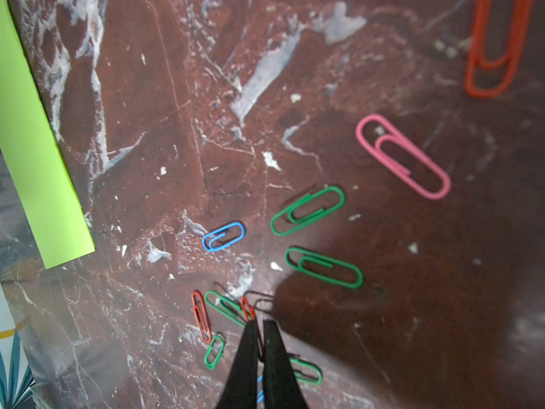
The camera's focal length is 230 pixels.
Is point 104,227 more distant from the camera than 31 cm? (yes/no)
no

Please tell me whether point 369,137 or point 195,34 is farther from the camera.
point 195,34

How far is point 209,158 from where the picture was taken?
about 10.1 cm

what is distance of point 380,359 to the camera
about 8.2 cm

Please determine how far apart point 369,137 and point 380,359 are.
about 7.0 cm

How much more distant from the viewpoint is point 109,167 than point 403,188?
about 7.7 cm

